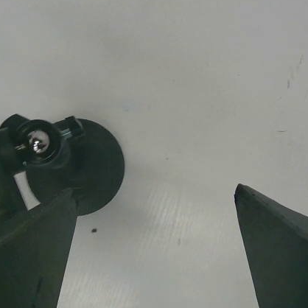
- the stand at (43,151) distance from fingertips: 7.1 cm.
